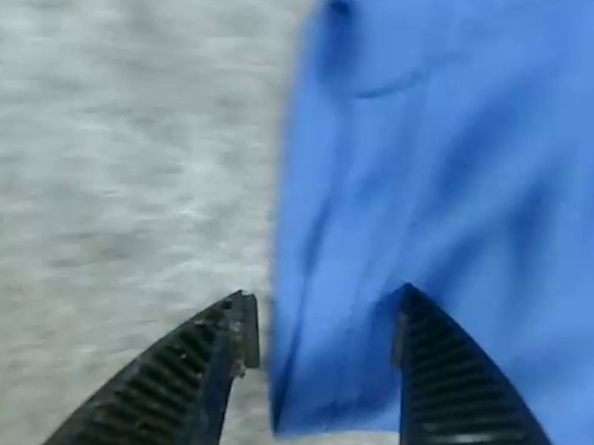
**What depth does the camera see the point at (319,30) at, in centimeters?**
10 cm.

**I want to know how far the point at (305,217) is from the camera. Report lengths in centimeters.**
12 cm.

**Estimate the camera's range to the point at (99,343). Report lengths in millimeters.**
131 mm.

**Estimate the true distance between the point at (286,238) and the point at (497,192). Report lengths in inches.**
2 in.

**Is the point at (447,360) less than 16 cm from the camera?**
Yes.

